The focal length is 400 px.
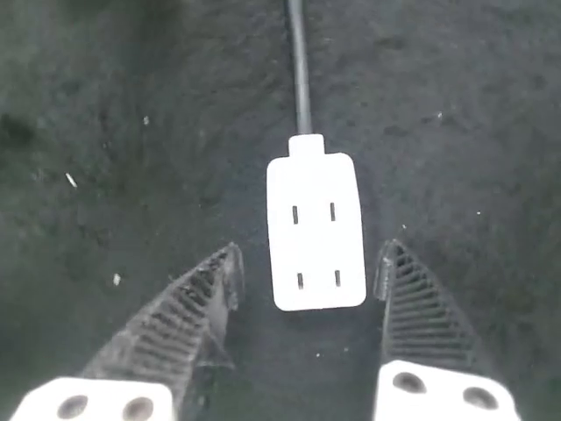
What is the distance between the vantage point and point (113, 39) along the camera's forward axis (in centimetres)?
14.0

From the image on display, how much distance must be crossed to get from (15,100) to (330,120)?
0.112 metres

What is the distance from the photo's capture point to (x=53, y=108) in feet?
0.467

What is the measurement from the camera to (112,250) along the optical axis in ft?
0.476

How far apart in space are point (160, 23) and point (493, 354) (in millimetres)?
167

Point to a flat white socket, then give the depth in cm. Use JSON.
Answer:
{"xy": [316, 229], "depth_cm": 12.8}

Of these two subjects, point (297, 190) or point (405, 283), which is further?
point (297, 190)

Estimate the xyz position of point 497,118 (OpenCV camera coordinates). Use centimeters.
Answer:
(7.7, -3.0, 13.9)

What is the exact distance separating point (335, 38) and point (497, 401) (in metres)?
0.116

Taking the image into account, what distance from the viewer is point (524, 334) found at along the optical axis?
14.4cm

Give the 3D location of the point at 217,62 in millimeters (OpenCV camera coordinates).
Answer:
(-20, -50, 140)

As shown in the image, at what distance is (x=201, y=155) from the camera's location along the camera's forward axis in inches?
5.60

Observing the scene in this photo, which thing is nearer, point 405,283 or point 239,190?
point 405,283

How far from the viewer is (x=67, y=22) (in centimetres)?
14.0

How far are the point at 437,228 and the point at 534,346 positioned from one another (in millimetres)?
56

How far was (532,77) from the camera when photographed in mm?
138

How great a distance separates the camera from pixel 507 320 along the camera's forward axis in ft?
0.472
